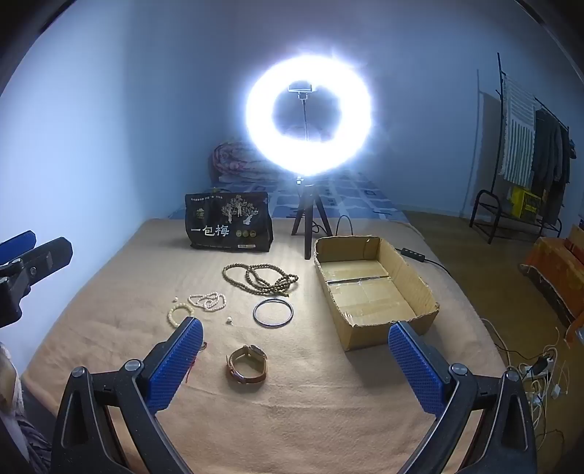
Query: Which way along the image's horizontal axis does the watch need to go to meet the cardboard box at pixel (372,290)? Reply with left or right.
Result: right
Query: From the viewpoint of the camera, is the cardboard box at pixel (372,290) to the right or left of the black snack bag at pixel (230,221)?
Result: right
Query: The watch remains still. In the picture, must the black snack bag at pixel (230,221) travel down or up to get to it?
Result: down
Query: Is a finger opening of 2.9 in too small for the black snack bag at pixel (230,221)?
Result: yes
